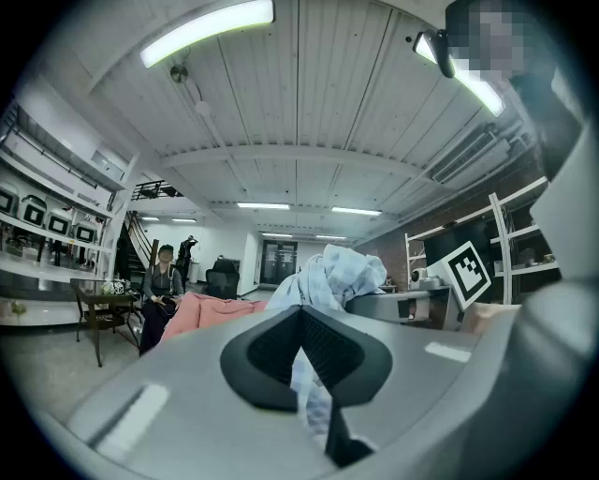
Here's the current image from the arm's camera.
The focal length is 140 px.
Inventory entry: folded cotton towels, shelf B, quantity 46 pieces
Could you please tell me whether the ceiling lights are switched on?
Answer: Yes, they are on.
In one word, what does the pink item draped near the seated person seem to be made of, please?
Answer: Fabric
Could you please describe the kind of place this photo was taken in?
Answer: It appears to be a large indoor workshop or lab with shelving along the sides.
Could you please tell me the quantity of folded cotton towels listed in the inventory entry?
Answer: The entry lists 46 pieces of folded cotton towels.
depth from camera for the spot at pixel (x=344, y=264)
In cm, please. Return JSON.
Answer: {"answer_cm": 16}
